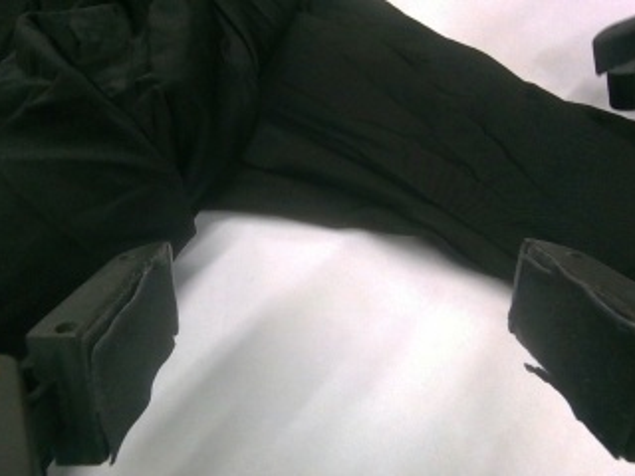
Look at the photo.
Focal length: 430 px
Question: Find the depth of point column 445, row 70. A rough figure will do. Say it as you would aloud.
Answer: Nine inches

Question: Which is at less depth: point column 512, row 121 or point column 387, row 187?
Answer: Point column 387, row 187

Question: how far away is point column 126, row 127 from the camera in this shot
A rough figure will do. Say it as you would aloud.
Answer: Five inches

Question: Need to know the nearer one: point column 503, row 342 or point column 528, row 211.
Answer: Point column 503, row 342

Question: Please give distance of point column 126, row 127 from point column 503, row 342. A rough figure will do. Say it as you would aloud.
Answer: Six inches

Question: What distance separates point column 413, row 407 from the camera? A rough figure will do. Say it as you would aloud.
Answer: Six inches

